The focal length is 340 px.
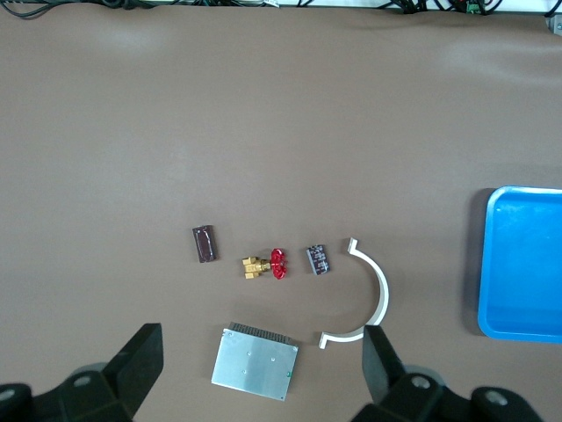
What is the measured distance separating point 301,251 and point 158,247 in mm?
256

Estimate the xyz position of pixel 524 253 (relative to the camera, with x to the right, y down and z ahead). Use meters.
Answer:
(0.430, 0.069, 0.602)

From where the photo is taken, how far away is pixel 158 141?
23.75 inches

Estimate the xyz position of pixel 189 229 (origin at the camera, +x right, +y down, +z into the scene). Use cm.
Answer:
(-16.9, 2.7, 60.7)

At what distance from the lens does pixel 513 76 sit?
0.598m

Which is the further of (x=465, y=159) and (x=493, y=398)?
(x=465, y=159)

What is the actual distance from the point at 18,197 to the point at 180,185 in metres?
0.295

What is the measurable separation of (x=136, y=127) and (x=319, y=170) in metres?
0.333

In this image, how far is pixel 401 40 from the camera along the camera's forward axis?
59.7cm

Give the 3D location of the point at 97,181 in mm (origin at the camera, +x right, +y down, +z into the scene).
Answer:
(-333, -59, 606)

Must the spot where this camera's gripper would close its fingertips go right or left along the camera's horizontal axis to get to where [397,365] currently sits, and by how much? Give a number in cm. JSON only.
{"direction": "right", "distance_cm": 4.9}

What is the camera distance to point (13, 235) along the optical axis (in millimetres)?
608

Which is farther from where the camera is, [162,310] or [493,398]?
[162,310]

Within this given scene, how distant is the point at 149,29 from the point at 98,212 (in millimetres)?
337

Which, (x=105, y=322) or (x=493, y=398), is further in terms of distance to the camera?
(x=105, y=322)

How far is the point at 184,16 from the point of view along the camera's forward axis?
0.598 meters

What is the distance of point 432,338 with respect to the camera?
2.001 ft

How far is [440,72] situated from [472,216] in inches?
10.32

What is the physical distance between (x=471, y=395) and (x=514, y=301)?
2.058 ft

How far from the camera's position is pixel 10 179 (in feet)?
1.988

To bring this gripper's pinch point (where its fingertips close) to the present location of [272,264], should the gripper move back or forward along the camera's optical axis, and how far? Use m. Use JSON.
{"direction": "forward", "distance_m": 0.399}

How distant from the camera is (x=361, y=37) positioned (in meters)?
0.597

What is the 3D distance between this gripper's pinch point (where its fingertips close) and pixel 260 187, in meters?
0.455

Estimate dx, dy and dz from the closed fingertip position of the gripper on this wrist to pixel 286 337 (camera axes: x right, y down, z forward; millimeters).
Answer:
(16, 157, 446)

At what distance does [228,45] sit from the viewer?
0.599m
